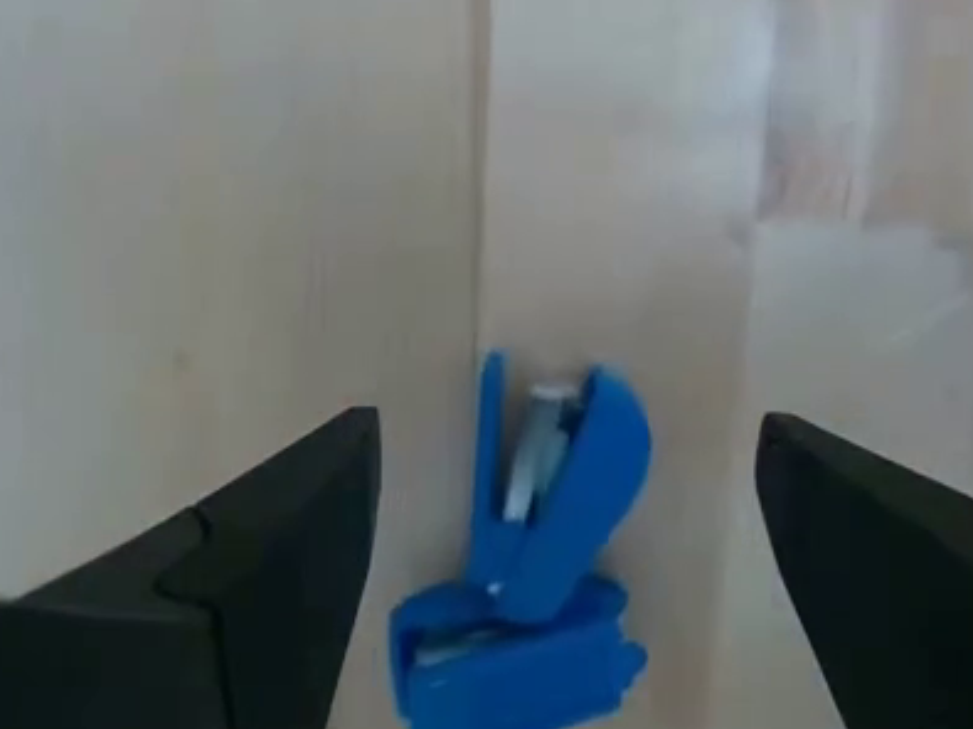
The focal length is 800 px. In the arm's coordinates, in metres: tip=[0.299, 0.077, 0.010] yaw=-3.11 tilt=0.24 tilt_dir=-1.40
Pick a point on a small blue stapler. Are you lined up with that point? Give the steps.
Small blue stapler: pixel (535, 538)
Spot straight below the gripper: (573, 422)
Gap right in the picture ≈ -0.007 m
Gap up in the picture ≈ -0.018 m
Picture right, in the arm's axes = (cos(yaw), sin(yaw)) = (cos(-3.11), sin(-3.11)) = (-1.000, -0.032)
Picture up, in the arm's axes = (-sin(yaw), cos(yaw)) = (0.032, -1.000)
Move = gap right × picture right + gap up × picture up = -0.007 × (-1.000, -0.032) + (-0.018) × (0.032, -1.000) = (0.006, 0.018) m
Goal = tip + move = (0.299, 0.077) + (0.006, 0.018) = (0.305, 0.095) m
Distance to move = √(0.006² + 0.018²) = 0.019 m
Lined up (within 0.02 m)? 0.019 < 0.02, so yes
